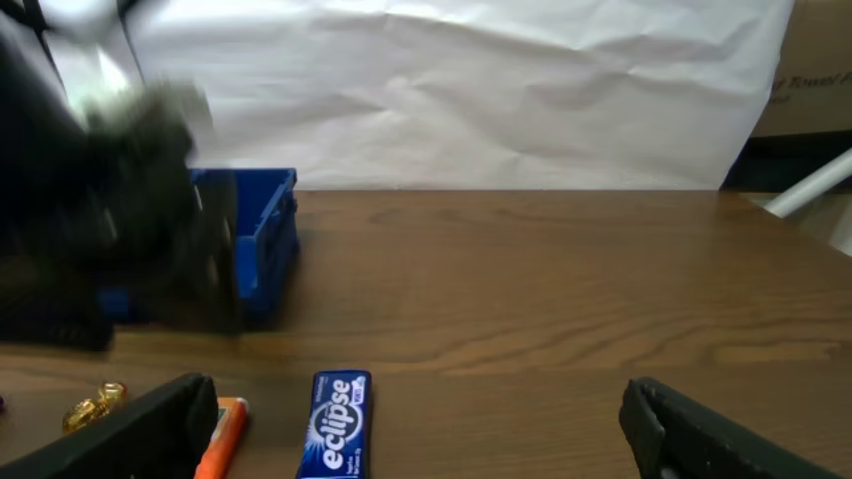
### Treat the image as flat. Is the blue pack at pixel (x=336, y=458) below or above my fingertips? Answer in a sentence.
The blue pack at pixel (x=336, y=458) appears below the fingertips in the image.

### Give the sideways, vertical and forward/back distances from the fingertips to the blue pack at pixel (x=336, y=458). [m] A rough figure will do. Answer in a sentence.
The fingertips need to go 0.05 metres left, 0.14 metres down and 0.08 metres forward.

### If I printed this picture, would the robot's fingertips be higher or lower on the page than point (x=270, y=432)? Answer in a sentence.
In the picture, the robot's fingertips appear higher than point (x=270, y=432).

